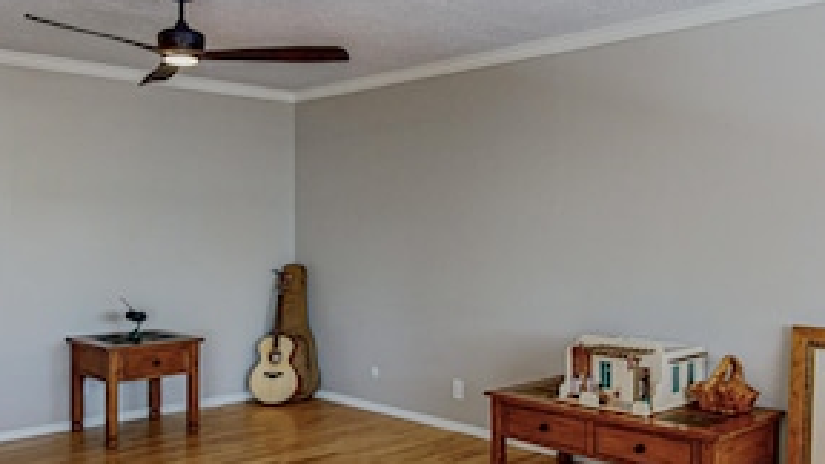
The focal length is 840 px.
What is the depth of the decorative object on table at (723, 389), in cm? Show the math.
Endpoints: (688, 394), (759, 395)
True size ≈ 33.5 cm
Size in the image = sqrt((759 - 688)^2 + (395 - 394)^2) = 71 px
Depth = focal length * true size / size in the image = 840 * 33.5 / 71 = 396.3 cm
